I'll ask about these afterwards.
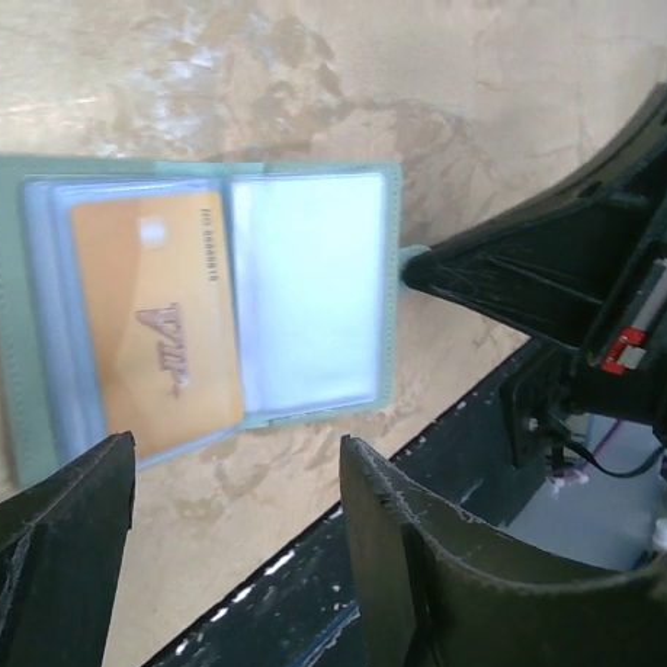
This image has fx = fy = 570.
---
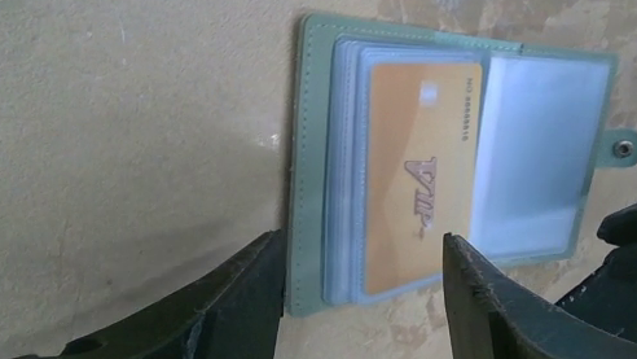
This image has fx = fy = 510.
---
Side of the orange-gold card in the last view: right.
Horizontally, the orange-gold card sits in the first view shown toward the left.
